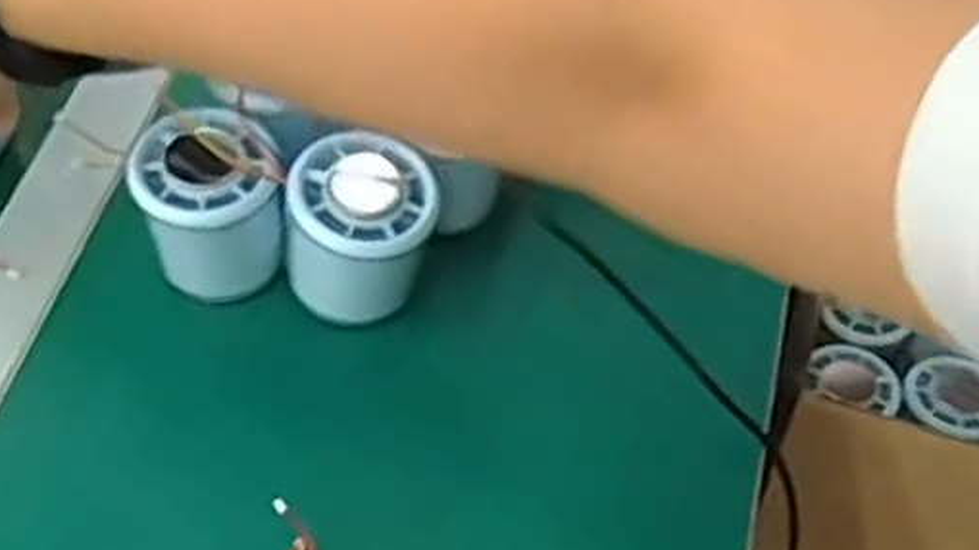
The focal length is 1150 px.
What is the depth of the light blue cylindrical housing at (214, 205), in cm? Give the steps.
Endpoints: (206, 107), (207, 305)
Real size ≈ 8.0 cm
Size in the image = √((207 - 206)² + (305 - 107)²) = 198 px
Distance = focal length · real size / size in the image = 1150 · 8.0 / 198 = 46.5 cm
